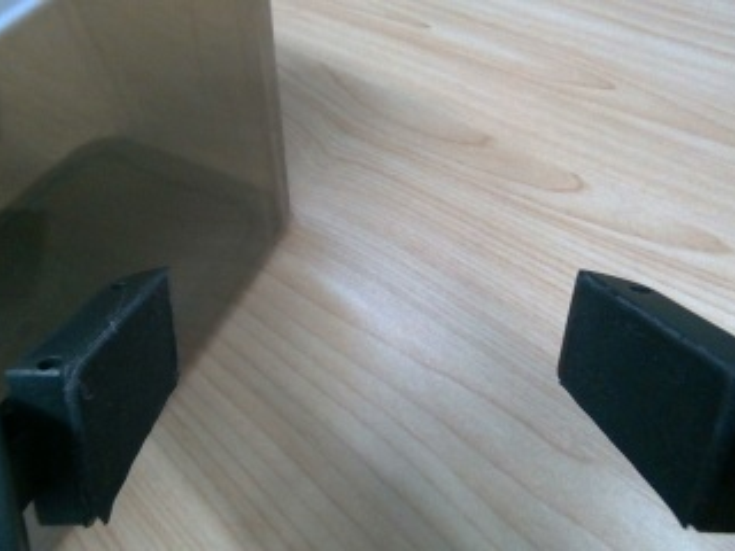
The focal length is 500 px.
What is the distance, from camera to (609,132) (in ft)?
0.715

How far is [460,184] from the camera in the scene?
20.4 centimetres

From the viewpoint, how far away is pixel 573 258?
183mm

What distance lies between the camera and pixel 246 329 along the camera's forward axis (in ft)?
0.557

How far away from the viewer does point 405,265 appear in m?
0.183

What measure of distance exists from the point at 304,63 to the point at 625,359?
0.733ft

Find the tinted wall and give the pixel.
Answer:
(49,196)

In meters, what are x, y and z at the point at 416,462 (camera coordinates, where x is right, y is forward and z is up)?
(0.014, 0.145, -0.054)

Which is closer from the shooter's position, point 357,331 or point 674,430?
point 674,430

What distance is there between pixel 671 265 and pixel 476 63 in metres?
0.132

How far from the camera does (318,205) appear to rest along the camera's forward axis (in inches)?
7.91

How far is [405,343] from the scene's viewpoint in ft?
0.543

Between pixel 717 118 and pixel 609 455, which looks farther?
pixel 717 118

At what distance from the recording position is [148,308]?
0.276ft

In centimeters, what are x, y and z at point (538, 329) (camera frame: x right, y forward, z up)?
(5.5, 16.7, -1.7)

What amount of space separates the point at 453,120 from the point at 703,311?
4.73 inches

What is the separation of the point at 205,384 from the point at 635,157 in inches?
7.32

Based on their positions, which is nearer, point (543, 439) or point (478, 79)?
point (543, 439)
